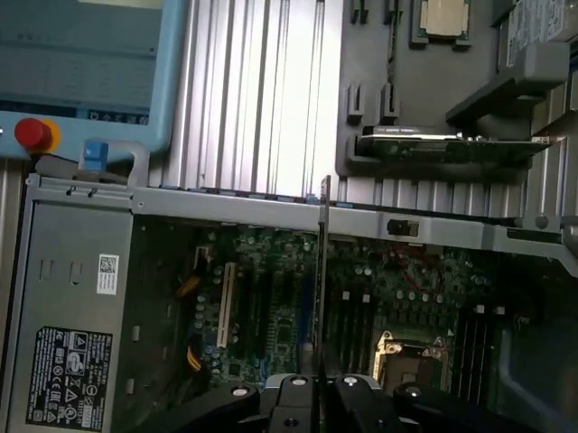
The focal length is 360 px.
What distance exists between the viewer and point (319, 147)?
39.4 centimetres

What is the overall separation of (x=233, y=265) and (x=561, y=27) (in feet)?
1.159

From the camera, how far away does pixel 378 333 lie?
372 mm

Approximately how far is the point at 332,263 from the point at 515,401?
8.64 inches

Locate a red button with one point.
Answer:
(32, 134)

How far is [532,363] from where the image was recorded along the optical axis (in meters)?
0.326

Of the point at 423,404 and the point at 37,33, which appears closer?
the point at 423,404

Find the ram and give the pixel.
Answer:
[322,271]

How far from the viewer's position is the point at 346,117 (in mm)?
387

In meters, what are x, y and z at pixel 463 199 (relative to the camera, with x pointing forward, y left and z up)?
(0.392, -0.194, 0.023)

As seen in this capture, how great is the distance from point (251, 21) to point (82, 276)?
327 mm

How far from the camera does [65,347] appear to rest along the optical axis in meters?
0.229

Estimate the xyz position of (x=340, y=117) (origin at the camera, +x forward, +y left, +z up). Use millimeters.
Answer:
(390, -57, 113)

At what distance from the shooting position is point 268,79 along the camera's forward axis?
0.399 meters

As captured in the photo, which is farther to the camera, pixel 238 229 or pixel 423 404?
pixel 238 229

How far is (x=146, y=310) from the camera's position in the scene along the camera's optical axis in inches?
10.62

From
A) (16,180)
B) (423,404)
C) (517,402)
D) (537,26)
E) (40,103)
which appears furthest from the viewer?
(16,180)

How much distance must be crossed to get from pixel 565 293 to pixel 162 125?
0.397 meters

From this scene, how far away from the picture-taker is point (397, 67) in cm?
38.6
